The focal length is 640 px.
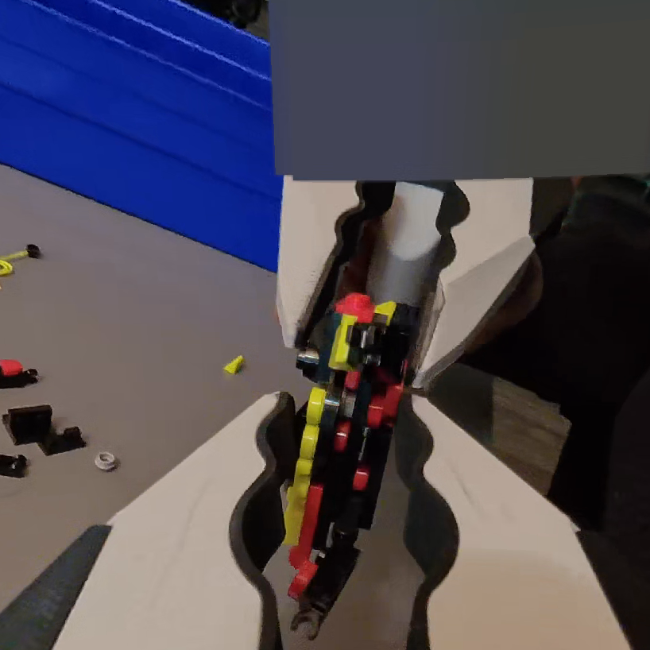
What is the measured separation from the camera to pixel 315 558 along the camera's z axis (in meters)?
0.135

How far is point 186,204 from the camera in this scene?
1.507ft

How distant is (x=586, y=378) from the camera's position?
345mm

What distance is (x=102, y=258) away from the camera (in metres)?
0.407

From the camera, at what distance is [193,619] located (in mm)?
74

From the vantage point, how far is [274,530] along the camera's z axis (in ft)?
0.338

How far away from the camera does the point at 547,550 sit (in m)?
0.084

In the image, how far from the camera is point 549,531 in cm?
8.7
